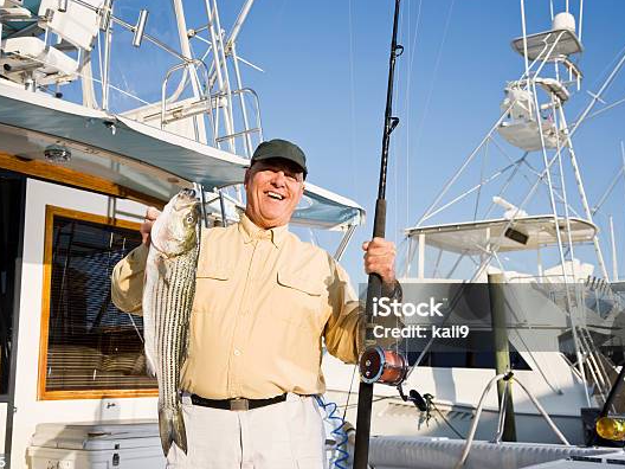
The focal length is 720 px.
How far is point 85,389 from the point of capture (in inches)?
203

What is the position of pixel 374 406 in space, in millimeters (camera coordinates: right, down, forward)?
(1128, 3131, 13157)

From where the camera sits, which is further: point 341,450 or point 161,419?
point 341,450

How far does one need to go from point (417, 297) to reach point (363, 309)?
1174 cm

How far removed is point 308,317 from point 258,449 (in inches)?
19.5

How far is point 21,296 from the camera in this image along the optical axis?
188 inches

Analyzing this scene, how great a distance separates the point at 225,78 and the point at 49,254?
86.1 inches

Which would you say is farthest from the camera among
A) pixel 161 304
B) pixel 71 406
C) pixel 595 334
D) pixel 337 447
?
pixel 595 334

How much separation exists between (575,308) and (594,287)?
1.19 metres

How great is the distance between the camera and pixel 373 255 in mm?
2559

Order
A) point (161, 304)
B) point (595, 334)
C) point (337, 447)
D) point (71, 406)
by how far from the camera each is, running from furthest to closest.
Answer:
point (595, 334) > point (71, 406) > point (337, 447) > point (161, 304)

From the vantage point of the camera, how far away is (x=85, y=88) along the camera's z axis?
16.9ft

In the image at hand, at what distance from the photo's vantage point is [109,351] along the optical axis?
5.40 meters

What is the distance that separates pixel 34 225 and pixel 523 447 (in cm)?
359

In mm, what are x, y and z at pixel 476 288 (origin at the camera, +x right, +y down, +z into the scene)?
(3173, 1044, 14077)

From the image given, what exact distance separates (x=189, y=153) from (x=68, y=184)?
117 cm

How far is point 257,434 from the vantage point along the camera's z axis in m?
2.47

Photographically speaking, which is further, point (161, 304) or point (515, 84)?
point (515, 84)

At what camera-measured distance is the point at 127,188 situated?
18.0 ft

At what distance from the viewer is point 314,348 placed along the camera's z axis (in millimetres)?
2689

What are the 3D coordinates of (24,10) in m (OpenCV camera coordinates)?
(-2.11, -1.65, 5.25)

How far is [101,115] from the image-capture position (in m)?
3.91
